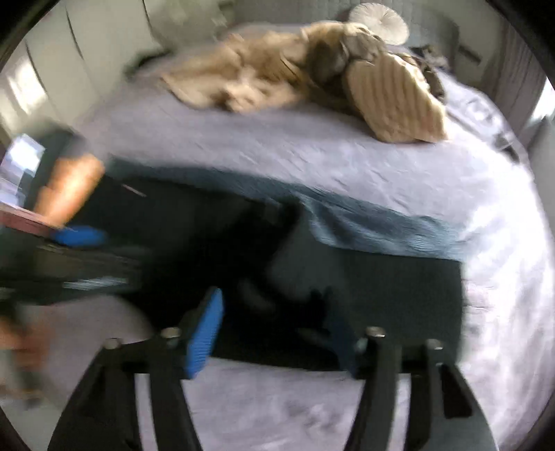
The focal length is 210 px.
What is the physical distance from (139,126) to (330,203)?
1.506 ft

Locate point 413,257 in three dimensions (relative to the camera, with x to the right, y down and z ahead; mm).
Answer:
(157, 23, 198)

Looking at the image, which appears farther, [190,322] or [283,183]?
[283,183]

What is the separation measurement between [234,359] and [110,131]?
2.029 feet

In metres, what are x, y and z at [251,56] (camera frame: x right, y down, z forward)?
(-0.058, -0.506, 0.435)

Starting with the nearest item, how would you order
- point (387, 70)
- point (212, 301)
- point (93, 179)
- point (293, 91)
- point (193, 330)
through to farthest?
point (193, 330) < point (212, 301) < point (387, 70) < point (93, 179) < point (293, 91)

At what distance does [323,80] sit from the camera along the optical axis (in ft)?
1.09

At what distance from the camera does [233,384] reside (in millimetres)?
158

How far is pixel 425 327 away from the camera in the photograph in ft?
0.52

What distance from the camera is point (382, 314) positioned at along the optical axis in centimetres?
17.7

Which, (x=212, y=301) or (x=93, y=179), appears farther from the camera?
(x=93, y=179)

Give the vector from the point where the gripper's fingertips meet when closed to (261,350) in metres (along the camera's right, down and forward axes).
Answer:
(-0.010, 0.066, 0.044)

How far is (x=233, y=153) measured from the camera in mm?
298

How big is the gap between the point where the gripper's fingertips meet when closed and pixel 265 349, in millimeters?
79

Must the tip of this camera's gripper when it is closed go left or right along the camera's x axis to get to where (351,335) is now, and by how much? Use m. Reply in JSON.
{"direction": "right", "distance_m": 0.030}

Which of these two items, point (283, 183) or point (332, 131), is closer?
point (283, 183)

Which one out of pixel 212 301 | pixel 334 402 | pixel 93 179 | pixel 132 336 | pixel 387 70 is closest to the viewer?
pixel 212 301

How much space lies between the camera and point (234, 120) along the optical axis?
0.34m

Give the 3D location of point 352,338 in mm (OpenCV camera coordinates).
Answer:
(31, 39, 71)

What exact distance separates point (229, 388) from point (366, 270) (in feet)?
0.58

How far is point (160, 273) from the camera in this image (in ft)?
0.69

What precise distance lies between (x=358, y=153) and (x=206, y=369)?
0.33 metres

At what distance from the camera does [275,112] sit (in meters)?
0.36

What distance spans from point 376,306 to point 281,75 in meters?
0.46

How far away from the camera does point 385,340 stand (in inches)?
2.57

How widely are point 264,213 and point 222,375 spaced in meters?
0.17

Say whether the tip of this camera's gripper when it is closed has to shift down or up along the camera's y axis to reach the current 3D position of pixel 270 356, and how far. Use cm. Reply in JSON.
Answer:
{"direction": "down", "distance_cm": 7.1}
